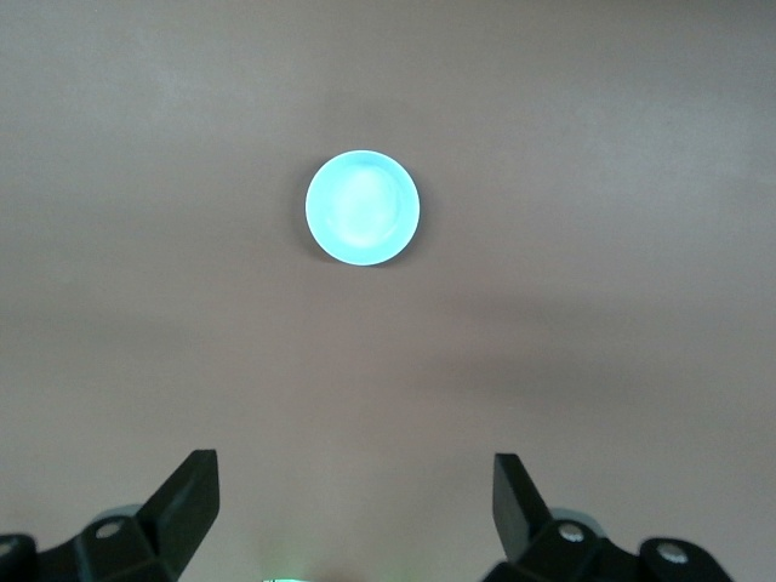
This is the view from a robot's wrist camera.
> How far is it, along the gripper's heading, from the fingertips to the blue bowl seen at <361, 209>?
about 15.2 inches
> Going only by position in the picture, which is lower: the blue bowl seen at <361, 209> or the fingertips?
the fingertips
